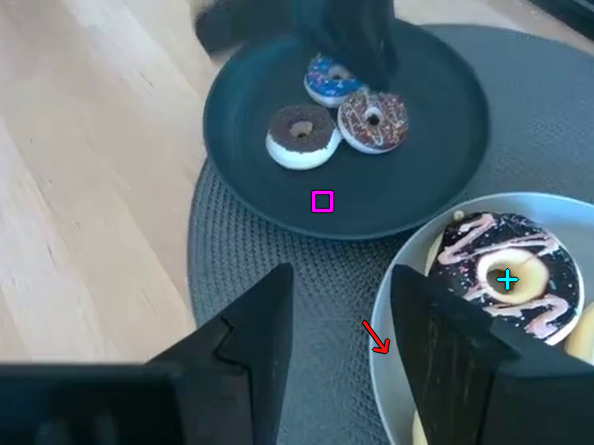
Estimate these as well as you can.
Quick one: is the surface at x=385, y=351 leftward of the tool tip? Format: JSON {"value": false}
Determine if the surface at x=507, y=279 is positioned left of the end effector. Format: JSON {"value": false}
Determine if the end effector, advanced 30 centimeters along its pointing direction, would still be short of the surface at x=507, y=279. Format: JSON {"value": false}
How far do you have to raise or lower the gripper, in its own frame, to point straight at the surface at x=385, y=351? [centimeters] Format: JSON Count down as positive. {"down_cm": 8.4}
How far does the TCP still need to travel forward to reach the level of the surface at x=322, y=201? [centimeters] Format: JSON {"value_cm": 15.9}
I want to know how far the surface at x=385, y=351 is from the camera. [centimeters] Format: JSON {"value_cm": 21.4}
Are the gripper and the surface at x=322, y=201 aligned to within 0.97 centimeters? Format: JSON {"value": false}
